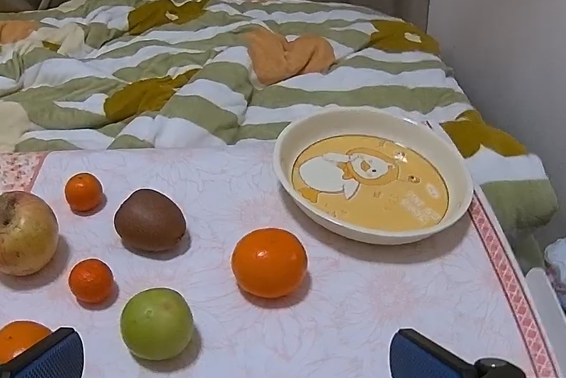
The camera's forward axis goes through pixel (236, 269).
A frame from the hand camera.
Please state where the green apple is relative to the camera as three numbers (x, y, z) in mm, using axes x right, y down, z forward.
=> (-51, 68, 318)
